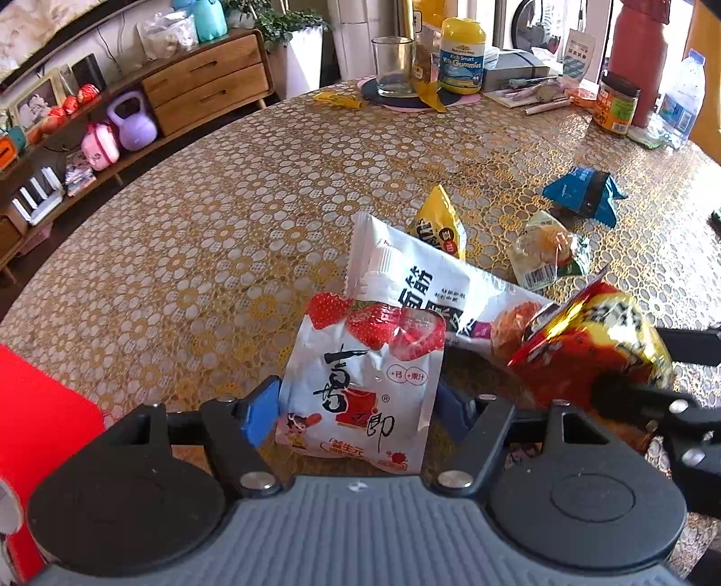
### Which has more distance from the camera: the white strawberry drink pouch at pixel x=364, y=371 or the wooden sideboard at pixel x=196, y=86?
It's the wooden sideboard.

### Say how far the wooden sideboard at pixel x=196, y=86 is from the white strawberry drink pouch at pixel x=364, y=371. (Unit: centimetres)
My estimate is 144.5 centimetres.

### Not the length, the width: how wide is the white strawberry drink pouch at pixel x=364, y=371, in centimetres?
6.3 centimetres, roughly.

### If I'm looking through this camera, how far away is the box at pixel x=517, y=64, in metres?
The depth is 0.381 metres.

